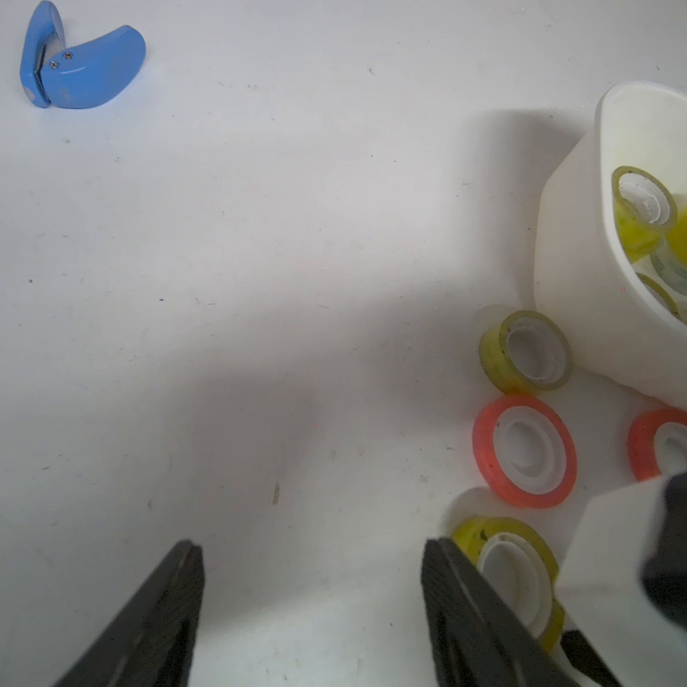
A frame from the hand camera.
Q1. Is it true or false that the blue cutter near (76, 77) lies on the side of the yellow roll near (526, 361) opposite the right?
A1. true

Q2. Suppose a bug flipped the camera feed horizontally. Would the yellow roll near (526, 361) then show up to the left or right of the yellow tape near (640, 232)?
A2. right

Q3. If you had to nudge the yellow tape near (640, 232) into the gripper's reach, which direction, left or right, in the camera frame would you nudge it?
A3. left

Q4. Sorting by position in the frame with the lowest in the image listed first, which of the yellow roll near (526, 361) or the yellow tape near (640, 232) comes first?
A4. the yellow roll

Q5. Placing a thin print of this photo face up on a lightbox and looking down, which side would the blue cutter near (76, 77) appear on: right or left?
A5. left

